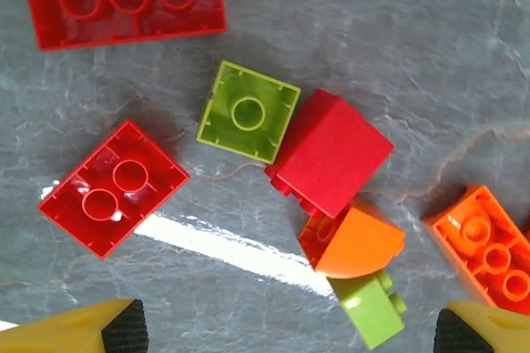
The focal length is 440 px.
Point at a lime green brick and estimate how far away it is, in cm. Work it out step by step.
Position in the image: (375, 311)
Opposite edges: (348, 315), (390, 291)
Span in the image = √((390 − 348)² + (315 − 291)²) = 48 px
Real span ≈ 2.1 cm
Depth = focal length × real span / span in the image = 440 × 2.1 / 48 = 19.2 cm
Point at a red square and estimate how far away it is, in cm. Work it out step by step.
Position in the image: (129, 175)
Opposite edges: (69, 233), (158, 148)
Span in the image = √((158 − 69)² + (233 − 148)²) = 123 px
Real span ≈ 4.6 cm
Depth = focal length × real span / span in the image = 440 × 4.6 / 123 = 16.5 cm
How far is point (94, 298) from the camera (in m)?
0.20
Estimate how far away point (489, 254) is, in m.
0.21
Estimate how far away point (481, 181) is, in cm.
22.2
